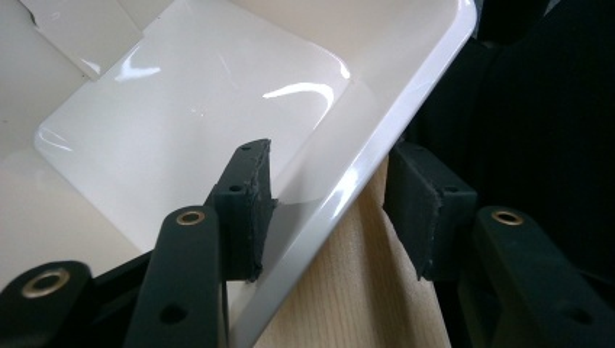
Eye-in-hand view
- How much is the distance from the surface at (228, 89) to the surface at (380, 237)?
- 120 millimeters.
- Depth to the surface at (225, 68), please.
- 188 millimeters.
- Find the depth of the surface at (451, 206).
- 76 millimeters.
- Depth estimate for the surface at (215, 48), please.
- 194 millimeters.
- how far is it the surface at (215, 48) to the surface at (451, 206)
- 172 millimeters.
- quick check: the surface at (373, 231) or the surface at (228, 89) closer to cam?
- The surface at (373, 231).
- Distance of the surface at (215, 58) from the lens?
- 191 millimeters.
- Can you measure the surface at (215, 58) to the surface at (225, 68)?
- 11 millimeters.
